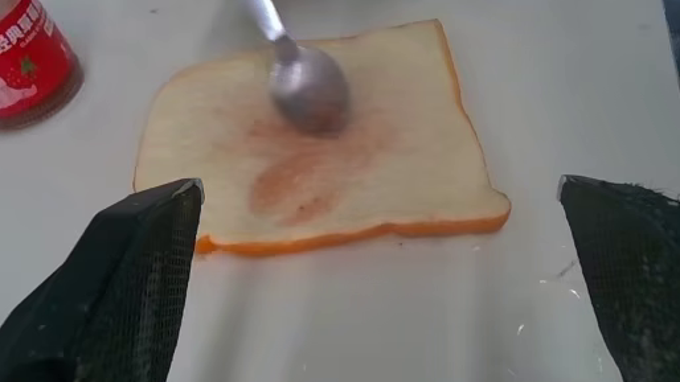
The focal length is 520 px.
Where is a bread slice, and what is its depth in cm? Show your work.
Pixel: (405, 172)
Opposite edges: (134, 183), (470, 124)
Size in the image = √((470 − 134)² + (183 − 124)²) = 341 px
Physical size ≈ 13.1 cm
Depth = focal length × physical size ÷ size in the image = 520 × 13.1 ÷ 341 = 20.0 cm
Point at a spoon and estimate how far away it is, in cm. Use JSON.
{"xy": [307, 85], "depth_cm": 20.2}
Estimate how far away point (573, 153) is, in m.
0.20
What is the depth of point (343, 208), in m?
0.18
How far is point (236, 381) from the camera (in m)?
0.16
